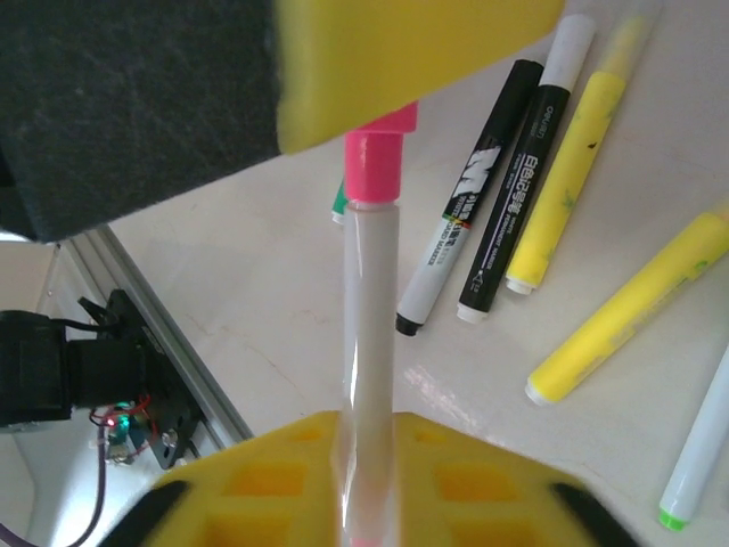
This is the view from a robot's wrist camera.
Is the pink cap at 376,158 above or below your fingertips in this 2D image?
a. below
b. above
b.
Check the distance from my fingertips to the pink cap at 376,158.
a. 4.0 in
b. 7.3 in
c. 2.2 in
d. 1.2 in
c.
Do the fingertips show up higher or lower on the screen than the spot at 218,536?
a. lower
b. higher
b.
